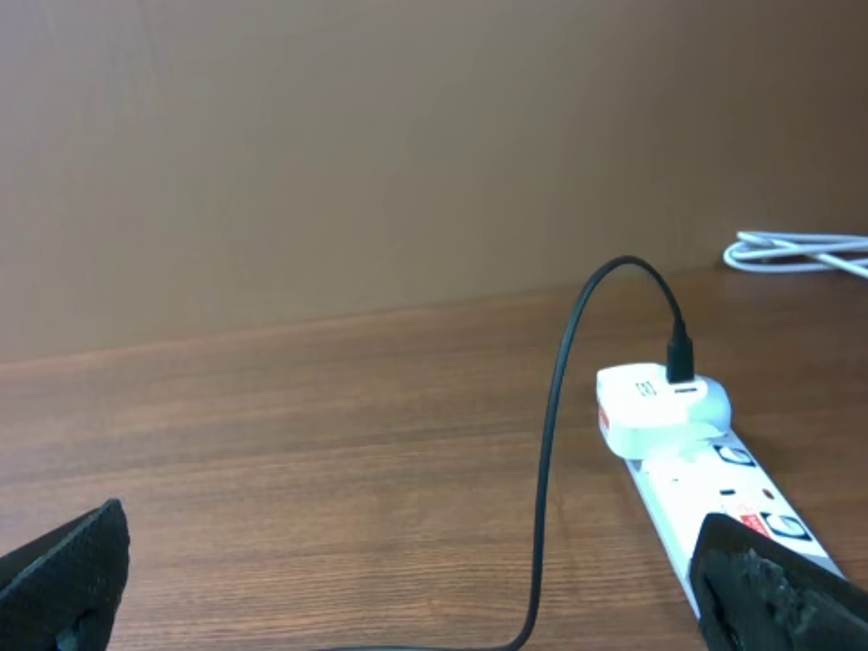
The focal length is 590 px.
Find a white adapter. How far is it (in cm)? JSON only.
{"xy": [664, 422], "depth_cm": 32.2}
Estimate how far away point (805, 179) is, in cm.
57.4
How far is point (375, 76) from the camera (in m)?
0.53
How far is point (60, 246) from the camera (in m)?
0.60
